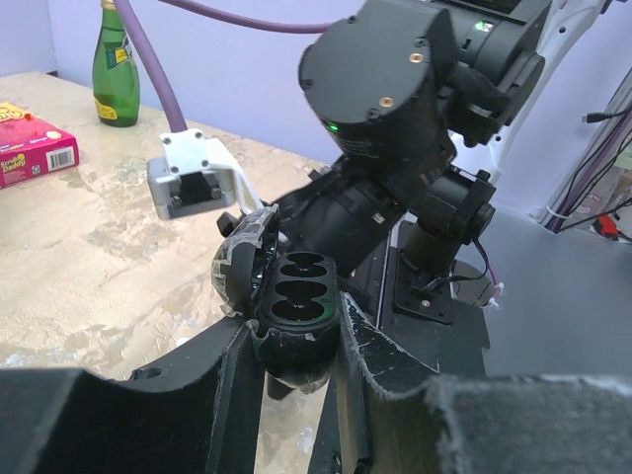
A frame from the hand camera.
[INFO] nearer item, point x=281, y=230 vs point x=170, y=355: point x=170, y=355
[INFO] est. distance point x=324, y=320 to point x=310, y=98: 10.3 cm
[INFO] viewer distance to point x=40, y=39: 73.6 cm
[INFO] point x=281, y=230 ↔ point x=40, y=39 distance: 82.3 cm
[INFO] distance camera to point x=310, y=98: 16.8 cm
